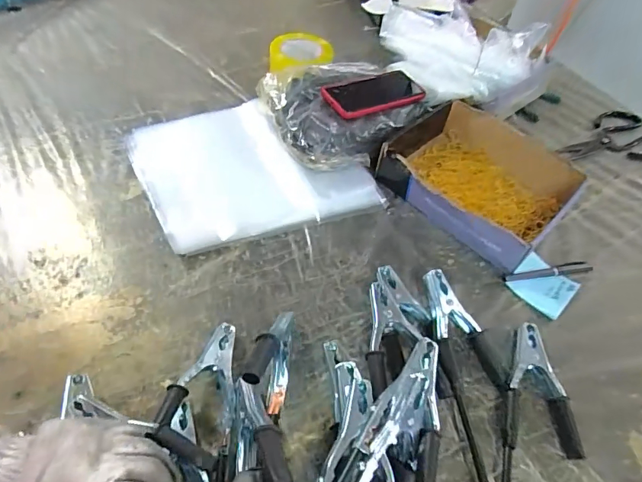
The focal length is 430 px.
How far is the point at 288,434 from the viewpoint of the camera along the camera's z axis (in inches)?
17.73

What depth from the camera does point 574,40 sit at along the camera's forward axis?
1145mm

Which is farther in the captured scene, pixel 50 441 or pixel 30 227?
pixel 30 227

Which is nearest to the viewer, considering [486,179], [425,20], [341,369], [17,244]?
[341,369]

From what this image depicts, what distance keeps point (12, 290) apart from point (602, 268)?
0.775 metres

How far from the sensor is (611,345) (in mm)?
536

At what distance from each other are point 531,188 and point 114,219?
0.626m

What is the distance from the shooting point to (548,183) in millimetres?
666

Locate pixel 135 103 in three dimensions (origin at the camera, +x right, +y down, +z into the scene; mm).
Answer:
(-328, -243, 763)

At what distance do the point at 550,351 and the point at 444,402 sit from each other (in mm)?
158

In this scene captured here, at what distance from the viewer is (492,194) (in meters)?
0.646

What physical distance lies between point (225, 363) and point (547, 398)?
0.366m

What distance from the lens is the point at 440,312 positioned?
51.6cm

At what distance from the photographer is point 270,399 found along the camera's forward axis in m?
0.447

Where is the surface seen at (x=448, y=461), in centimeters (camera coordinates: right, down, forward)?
(13.3, 22.9, 44.9)

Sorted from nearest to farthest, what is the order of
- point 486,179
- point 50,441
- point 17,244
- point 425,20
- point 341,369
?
point 50,441, point 341,369, point 17,244, point 486,179, point 425,20

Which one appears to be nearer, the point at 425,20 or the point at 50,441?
the point at 50,441

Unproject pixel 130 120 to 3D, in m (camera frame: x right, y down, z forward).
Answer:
(-0.319, -0.203, 0.724)

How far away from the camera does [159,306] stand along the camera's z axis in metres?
0.526

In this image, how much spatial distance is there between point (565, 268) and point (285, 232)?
0.390 meters

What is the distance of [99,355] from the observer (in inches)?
19.20

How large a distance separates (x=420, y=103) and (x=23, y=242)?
0.608 m

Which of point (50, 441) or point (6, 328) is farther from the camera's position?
point (6, 328)
